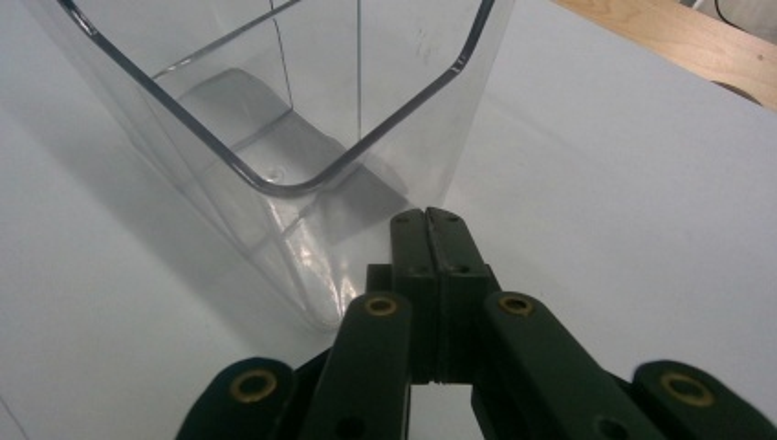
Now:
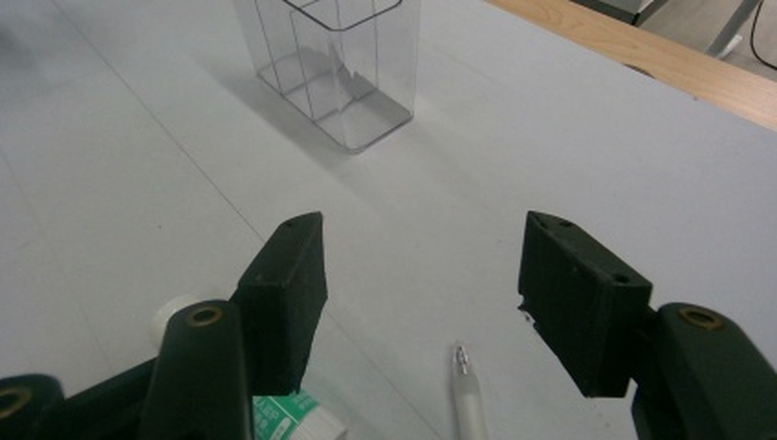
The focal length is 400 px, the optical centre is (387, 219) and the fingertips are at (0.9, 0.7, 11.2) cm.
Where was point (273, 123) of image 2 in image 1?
[164, 254]
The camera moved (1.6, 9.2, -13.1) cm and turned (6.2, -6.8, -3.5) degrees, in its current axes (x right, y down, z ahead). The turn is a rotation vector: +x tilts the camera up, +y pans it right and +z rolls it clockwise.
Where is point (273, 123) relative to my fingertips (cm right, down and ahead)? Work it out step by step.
In image 1: (164, 254)
Lens distortion: small
Corrected for the turn = (164, 254) rotated by (-6.2, 6.8, 3.5) degrees = (217, 283)
Parallax in y = 283 - 123 = 160 px
Pixels from centre = 283 - 219 = 64 px
Depth = (focal length * move down - pixels from centre * move ahead) / parallax = (400 * 9.2 - 64 * (-13.1)) / 160 = (3680 - (-838.4)) / 160 = 4518.4 / 160 = 28.2 cm
Right of the camera = (x - centre x) * depth / focal length = (273 - 387) * 28.2 / 400 = -8.0 cm
Down from the camera = (y - centre y) * depth / focal length = (123 - 219) * 28.2 / 400 = -6.8 cm
Offset = (right, down, depth) - fingertips = (-8.0, -6.8, 28.2) - (0.9, 0.7, 11.2) = (-8.9, -7.5, 17.0) cm
Between the fingers? no
